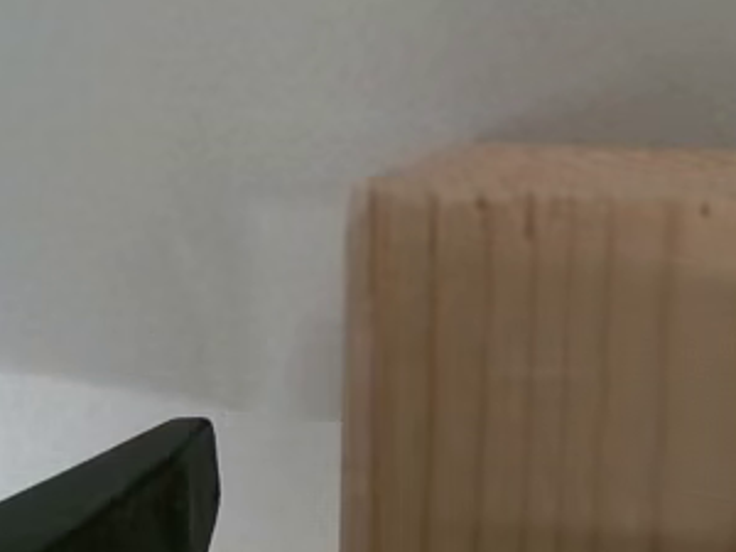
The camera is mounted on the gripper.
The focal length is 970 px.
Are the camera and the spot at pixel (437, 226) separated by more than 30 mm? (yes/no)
Yes.

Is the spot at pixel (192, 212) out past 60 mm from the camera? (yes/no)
Yes.

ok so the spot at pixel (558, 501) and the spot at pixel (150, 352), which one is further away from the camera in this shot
The spot at pixel (150, 352).

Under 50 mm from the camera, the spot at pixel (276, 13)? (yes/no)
No.

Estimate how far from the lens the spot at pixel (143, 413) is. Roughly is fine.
~133 mm.

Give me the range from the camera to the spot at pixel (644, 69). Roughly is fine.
~113 mm.

